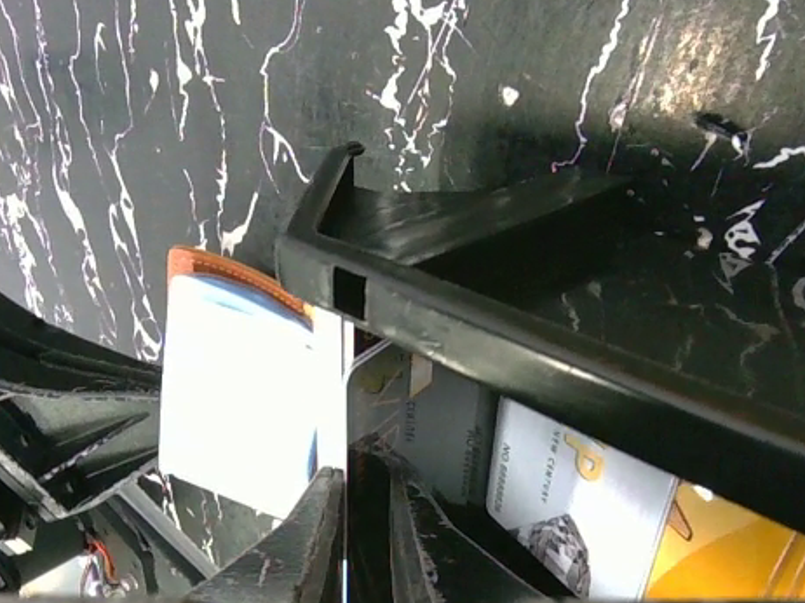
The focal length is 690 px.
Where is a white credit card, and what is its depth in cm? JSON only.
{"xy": [582, 502], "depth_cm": 16.0}
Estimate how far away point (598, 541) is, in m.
0.16
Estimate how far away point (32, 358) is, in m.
0.26
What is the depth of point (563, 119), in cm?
14.8
